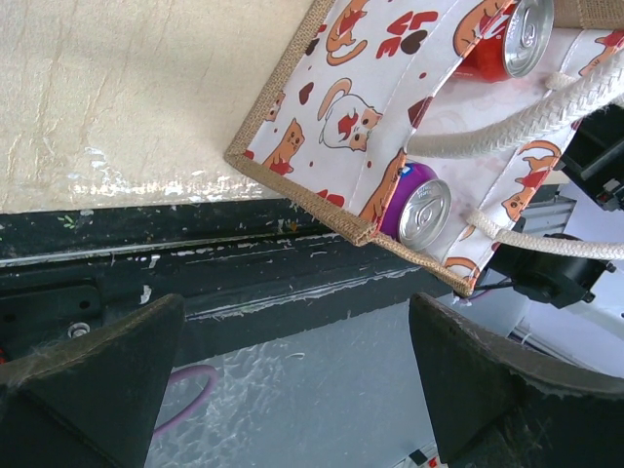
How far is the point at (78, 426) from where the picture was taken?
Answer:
Somewhere near 8.1 centimeters.
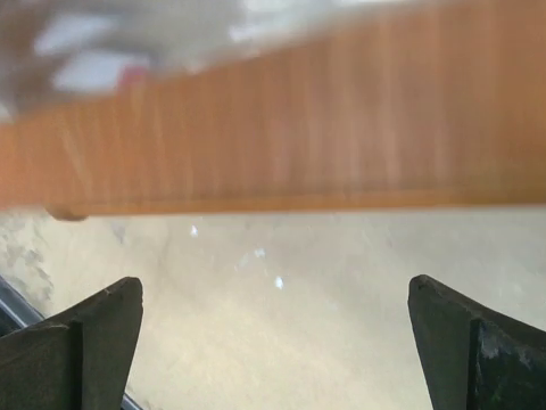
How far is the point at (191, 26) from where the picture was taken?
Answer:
Somewhere near 25.7 centimeters.
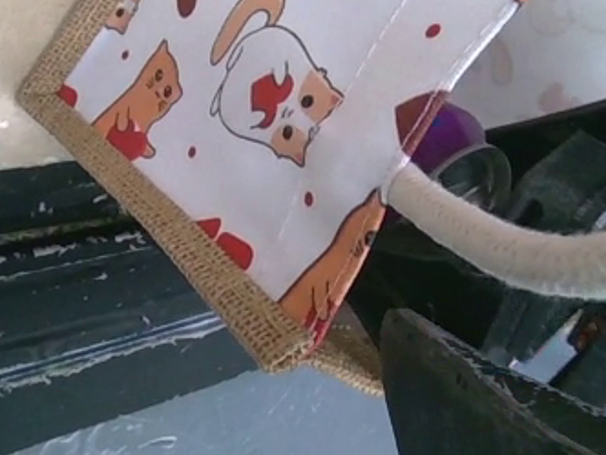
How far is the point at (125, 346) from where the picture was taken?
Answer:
Somewhere near 34.2 centimeters.
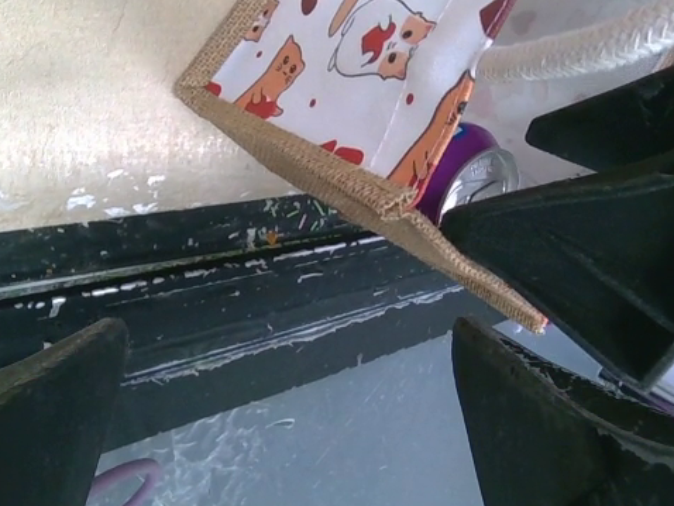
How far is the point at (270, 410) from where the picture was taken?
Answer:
Somewhere near 39.5 centimeters.
